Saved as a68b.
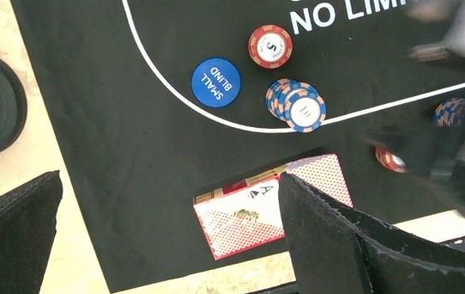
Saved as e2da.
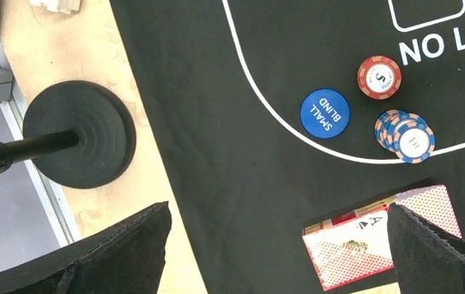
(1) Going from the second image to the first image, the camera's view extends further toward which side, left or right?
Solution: right
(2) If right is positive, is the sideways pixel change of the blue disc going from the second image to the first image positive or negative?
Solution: negative
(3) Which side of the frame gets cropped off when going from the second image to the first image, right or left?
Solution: left
